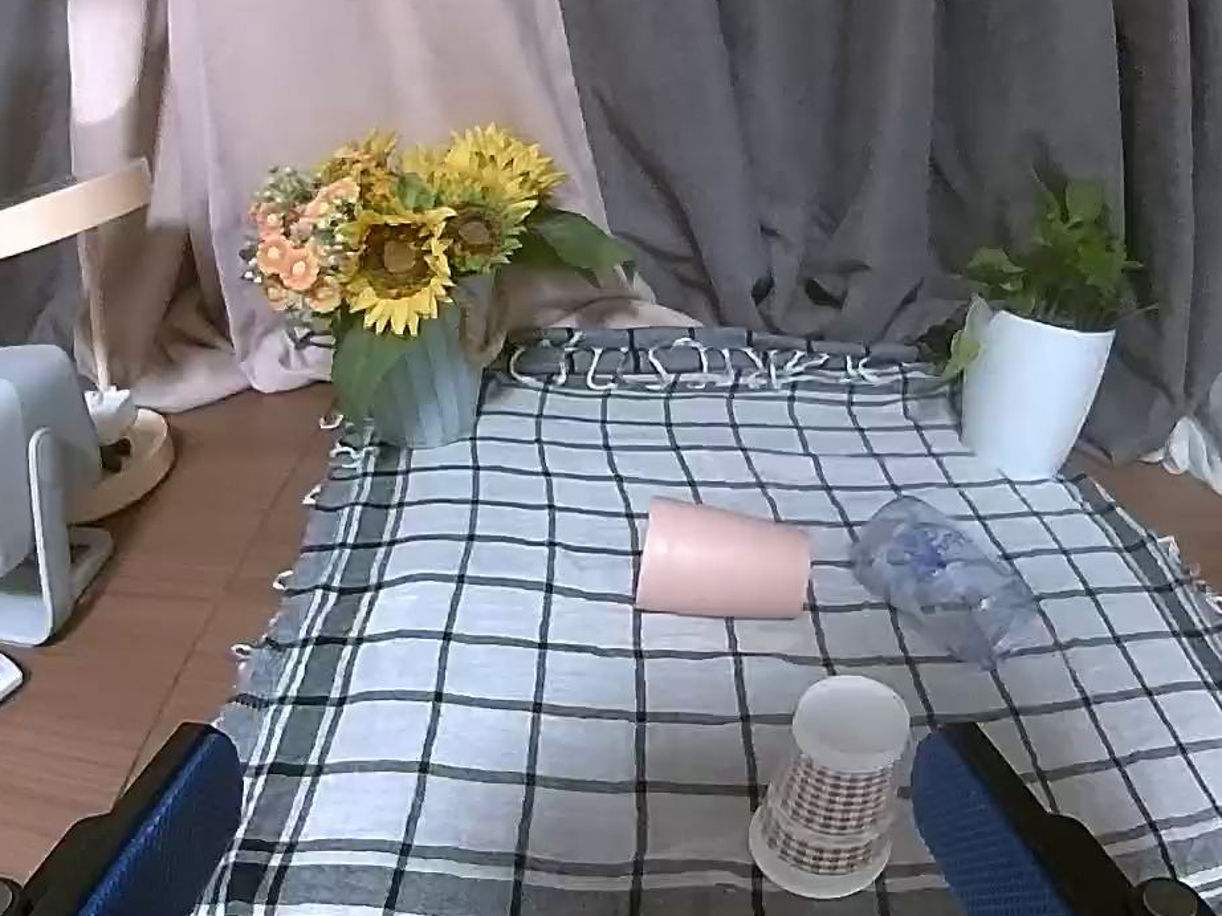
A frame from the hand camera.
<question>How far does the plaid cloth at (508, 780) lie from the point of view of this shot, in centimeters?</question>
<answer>The plaid cloth at (508, 780) sits about 41.6 cm away.</answer>
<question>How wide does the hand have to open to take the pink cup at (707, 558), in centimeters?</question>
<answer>It measures about 6.6 cm.</answer>
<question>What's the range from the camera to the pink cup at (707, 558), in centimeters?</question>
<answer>The depth is 49.3 cm.</answer>
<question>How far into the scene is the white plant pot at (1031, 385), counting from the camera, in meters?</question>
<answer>0.619 m.</answer>
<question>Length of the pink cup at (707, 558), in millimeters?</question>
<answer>105 mm, roughly.</answer>
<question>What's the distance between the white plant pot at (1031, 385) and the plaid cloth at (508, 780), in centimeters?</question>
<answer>About 53.5 cm.</answer>
